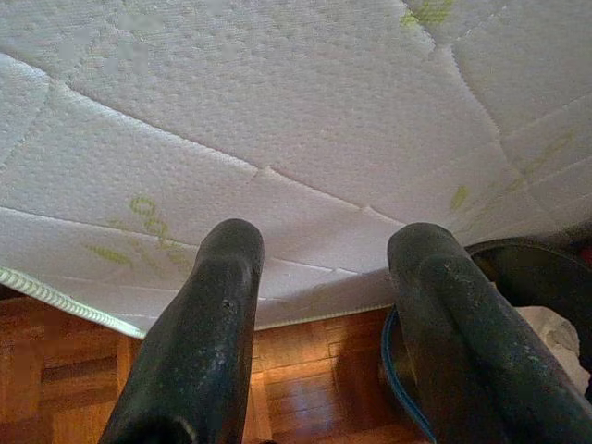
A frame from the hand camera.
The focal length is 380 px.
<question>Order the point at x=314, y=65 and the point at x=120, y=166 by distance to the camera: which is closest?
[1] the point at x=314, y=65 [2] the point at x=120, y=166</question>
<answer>[1]</answer>
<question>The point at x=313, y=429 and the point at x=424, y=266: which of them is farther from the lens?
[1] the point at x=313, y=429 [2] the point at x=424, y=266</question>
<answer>[1]</answer>
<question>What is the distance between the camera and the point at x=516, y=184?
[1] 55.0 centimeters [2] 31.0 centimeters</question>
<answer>[2]</answer>
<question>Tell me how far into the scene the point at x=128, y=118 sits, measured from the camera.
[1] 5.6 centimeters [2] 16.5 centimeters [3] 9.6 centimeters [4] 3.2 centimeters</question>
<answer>[2]</answer>
